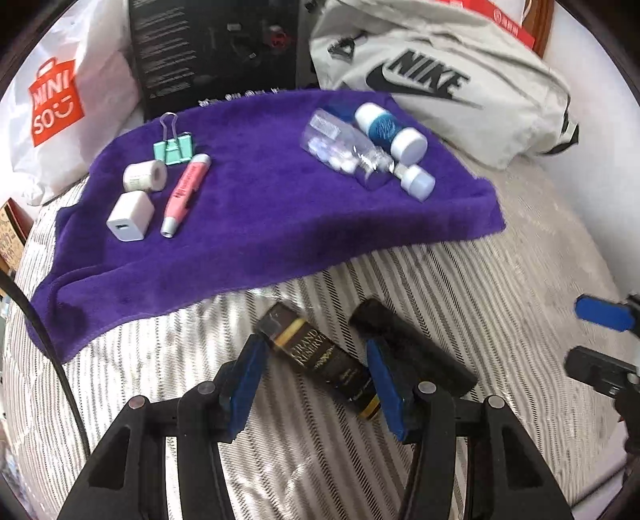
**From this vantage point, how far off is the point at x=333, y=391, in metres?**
0.108 m

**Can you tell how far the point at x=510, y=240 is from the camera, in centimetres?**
17.7 cm

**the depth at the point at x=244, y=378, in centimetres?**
8.3 cm

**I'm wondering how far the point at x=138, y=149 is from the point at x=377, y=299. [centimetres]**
27.7 cm

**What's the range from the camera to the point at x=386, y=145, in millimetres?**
195 mm

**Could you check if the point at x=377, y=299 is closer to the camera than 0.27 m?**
Yes

